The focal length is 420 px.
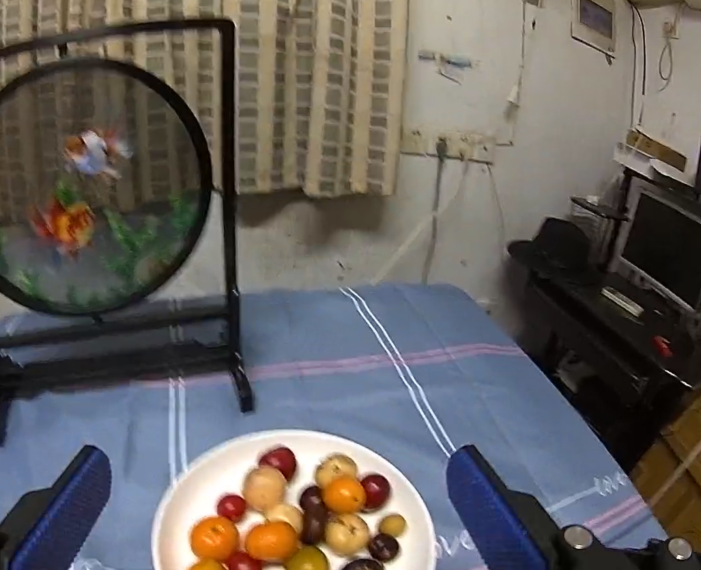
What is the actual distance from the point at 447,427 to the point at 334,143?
70.6 centimetres

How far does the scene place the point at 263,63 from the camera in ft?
2.843

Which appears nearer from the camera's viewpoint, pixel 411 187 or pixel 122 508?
pixel 122 508

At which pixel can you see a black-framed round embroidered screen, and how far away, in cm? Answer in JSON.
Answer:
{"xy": [84, 197], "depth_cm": 37.3}

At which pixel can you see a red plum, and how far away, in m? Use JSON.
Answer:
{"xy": [278, 460], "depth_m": 0.383}

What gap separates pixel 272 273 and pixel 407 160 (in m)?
0.527

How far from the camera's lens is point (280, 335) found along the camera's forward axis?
2.053ft

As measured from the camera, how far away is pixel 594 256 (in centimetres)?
146.5

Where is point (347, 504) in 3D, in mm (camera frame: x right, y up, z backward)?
(3, -195, -340)

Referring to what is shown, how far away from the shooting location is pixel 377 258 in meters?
1.317

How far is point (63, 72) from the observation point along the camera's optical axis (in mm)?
304

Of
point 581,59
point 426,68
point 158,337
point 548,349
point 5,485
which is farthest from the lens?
point 548,349

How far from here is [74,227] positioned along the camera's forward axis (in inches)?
14.95

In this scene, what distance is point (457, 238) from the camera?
4.448 ft

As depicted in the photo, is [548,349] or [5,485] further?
[548,349]

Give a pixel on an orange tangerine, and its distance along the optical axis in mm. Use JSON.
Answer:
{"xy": [213, 538], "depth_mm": 292}

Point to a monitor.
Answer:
(674,251)

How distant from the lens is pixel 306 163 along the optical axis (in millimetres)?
981

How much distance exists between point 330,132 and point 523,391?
0.691m

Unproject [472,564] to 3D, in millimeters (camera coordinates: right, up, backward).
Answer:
(132, -263, -332)

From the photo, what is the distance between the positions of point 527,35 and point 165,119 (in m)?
1.262
